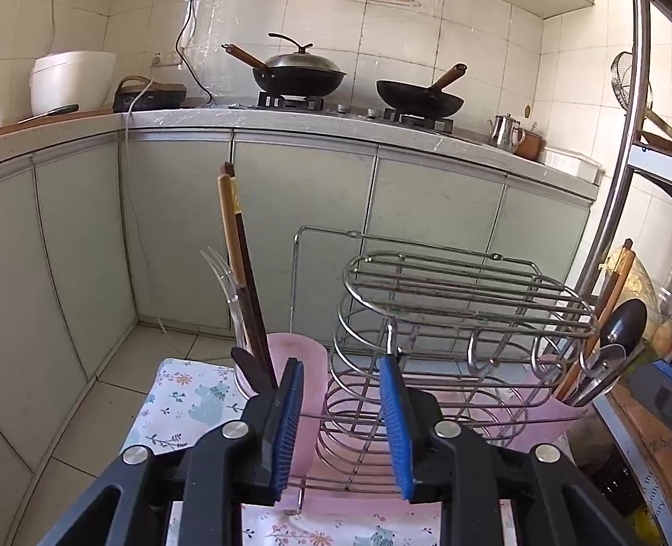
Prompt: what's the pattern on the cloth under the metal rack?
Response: small flowers and blue animal shapes

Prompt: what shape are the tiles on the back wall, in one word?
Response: rectangular

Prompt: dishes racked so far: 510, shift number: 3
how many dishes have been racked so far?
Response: 510 dishes

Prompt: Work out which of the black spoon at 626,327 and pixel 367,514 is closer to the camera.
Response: black spoon at 626,327

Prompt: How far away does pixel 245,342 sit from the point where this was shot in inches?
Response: 7.8

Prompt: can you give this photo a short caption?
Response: robot gripper facing a dish rack in a kitchen

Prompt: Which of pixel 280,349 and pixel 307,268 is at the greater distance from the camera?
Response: pixel 307,268

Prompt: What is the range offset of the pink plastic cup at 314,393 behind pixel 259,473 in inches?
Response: 4.8

